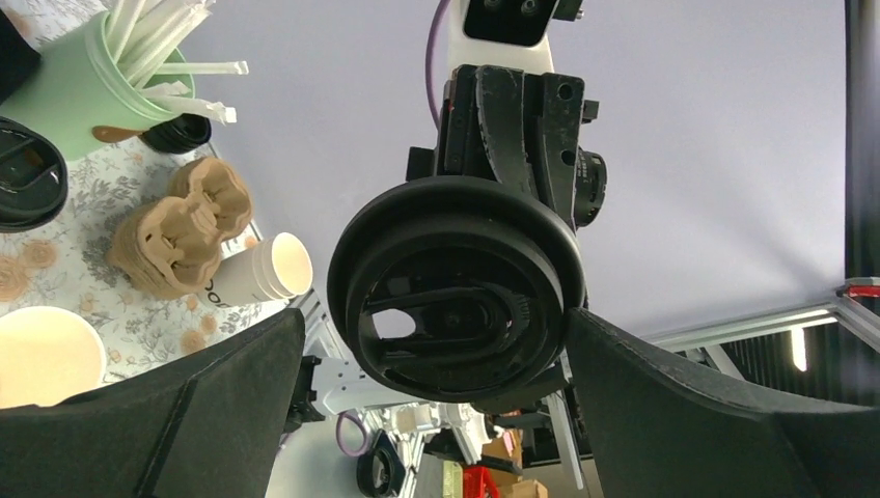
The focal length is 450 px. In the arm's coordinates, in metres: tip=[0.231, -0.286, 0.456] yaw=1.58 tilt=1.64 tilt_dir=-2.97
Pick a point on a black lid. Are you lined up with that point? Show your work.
Black lid: at (31, 161)
Where the gripper would land if lowered vertically: (435, 309)
Offset right in the image ≈ -0.067 m
Offset up in the image ≈ 0.213 m
Image right, in the arm's axes = (cos(yaw), sin(yaw)) = (cos(1.58), sin(1.58)) = (-0.009, 1.000)
Image up, in the arm's axes = (-sin(yaw), cos(yaw)) = (-1.000, -0.009)
Move = offset right · image right + offset up · image up = -0.067 · (-0.009, 1.000) + 0.213 · (-1.000, -0.009) = (-0.212, -0.069) m
New position = tip + move = (0.231, -0.286) + (-0.212, -0.069) = (0.019, -0.355) m
Length of the move = √((-0.212)² + (-0.069)²) = 0.223 m
Lined up (within 0.02 m)? 0.223 ≥ 0.02, so no
